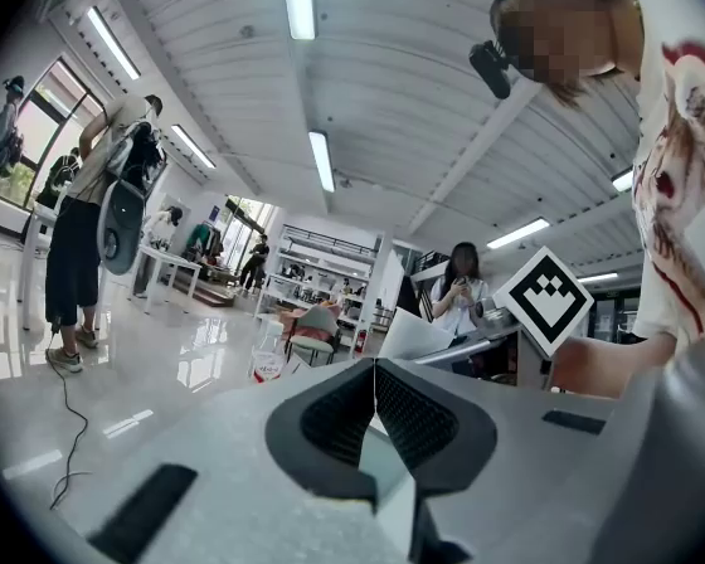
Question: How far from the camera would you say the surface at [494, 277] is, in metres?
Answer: It's 4.54 m away.

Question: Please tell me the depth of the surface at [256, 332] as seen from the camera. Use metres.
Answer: 2.94 m, roughly.

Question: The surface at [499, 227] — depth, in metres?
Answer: It's roughly 2.78 m from the lens.

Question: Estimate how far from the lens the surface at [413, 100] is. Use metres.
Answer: Estimated at 1.30 m.

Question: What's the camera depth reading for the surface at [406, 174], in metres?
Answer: I'd say 2.44 m.

